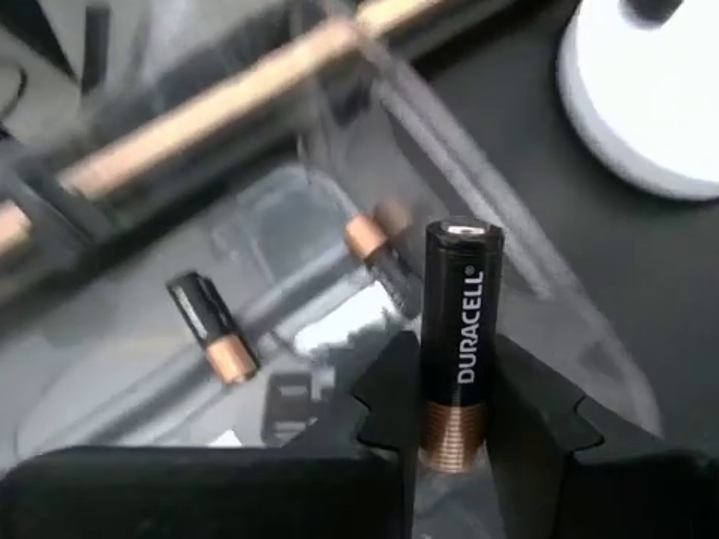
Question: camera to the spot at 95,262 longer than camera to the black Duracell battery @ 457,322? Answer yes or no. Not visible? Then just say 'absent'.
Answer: yes

